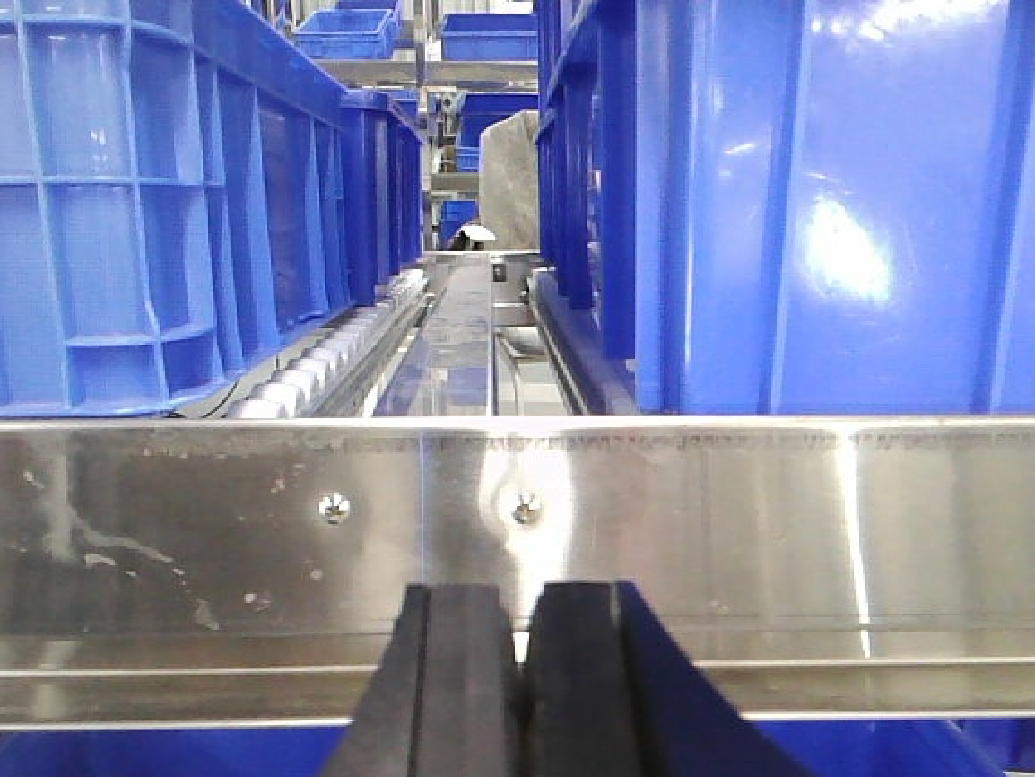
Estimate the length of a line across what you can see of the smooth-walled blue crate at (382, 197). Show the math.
Actual span ≈ 16.7 cm
Opposite edges: (382, 94), (382, 282)
Span in the image = 282 − 94 = 188 px
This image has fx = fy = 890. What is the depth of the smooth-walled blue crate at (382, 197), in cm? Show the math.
Depth = focal length × actual span / span in the image = 890 × 16.7 / 188 = 79.1 cm
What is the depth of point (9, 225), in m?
0.292
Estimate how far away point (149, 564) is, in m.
0.265
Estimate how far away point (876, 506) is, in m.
0.269
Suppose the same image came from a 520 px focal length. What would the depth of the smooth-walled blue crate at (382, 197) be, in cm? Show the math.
Depth = focal length × actual span / span in the image = 520 × 16.7 / 188 = 46.2 cm
